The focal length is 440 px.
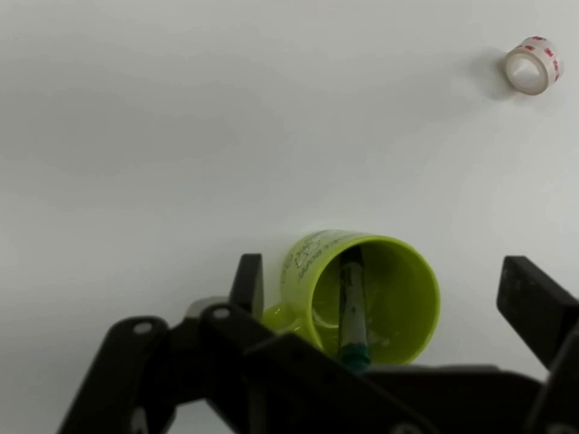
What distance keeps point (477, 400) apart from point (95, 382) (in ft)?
0.252

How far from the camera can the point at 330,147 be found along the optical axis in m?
0.356

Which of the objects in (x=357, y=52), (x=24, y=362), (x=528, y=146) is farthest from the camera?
(x=528, y=146)

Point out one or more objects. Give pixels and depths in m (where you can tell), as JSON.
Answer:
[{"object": "small whitish ring-shaped roll", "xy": [549, 58]}, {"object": "handle", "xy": [280, 319]}, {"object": "slim green-capped marker", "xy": [354, 307], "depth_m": 0.277}]

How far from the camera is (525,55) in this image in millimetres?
351

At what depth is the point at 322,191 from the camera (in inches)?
13.98

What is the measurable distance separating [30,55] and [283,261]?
233mm

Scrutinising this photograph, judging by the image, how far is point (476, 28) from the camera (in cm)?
37.9

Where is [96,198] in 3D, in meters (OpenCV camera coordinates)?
(-0.139, -0.014, 0.323)

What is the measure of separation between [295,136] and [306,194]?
0.154ft

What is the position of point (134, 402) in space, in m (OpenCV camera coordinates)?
(-0.030, 0.036, 0.085)

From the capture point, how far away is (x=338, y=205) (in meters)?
0.358

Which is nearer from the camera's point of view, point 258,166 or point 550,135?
point 258,166

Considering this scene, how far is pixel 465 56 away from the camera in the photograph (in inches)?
14.85

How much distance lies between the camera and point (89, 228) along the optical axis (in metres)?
0.323

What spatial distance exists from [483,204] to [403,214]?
0.247 ft

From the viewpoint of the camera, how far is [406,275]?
301 millimetres
